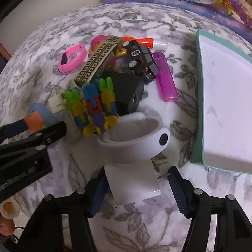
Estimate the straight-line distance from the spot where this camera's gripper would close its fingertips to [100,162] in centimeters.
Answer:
4.4

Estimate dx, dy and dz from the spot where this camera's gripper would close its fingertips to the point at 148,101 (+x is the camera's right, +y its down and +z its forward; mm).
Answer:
(12, -78, 15)

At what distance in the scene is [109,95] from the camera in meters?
0.090

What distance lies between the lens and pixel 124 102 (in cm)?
11.1

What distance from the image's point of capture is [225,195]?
94 millimetres

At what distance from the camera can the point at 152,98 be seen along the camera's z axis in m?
0.140

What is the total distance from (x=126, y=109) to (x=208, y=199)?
103 mm

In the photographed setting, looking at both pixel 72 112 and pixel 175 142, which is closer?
pixel 72 112

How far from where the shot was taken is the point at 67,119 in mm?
149

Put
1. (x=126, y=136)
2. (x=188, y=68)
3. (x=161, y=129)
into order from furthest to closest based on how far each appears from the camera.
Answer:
(x=188, y=68)
(x=126, y=136)
(x=161, y=129)

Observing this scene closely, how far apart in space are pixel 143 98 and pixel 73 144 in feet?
0.341

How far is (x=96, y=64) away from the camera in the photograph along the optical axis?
115mm

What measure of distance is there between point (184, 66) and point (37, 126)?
220 millimetres

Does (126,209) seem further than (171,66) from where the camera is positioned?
No

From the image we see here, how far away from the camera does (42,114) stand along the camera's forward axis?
0.427ft

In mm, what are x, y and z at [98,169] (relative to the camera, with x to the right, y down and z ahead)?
(-32, 49, 127)

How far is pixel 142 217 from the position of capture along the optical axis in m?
0.105

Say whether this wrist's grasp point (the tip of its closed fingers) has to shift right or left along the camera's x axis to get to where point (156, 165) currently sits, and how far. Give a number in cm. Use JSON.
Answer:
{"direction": "right", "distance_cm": 1.9}

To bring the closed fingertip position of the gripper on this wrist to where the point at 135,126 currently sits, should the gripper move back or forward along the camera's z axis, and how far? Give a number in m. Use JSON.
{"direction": "back", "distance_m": 0.018}

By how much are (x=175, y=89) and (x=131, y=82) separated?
2.17 inches

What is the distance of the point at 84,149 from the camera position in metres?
0.135

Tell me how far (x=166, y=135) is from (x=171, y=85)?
0.247 ft

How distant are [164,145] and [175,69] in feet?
0.395

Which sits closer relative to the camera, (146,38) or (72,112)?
(72,112)

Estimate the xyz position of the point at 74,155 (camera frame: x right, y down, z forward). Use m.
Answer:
(-0.065, 0.035, 0.135)

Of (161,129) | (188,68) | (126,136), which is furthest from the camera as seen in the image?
(188,68)

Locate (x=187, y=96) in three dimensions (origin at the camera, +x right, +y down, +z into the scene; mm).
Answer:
(77, -40, 135)
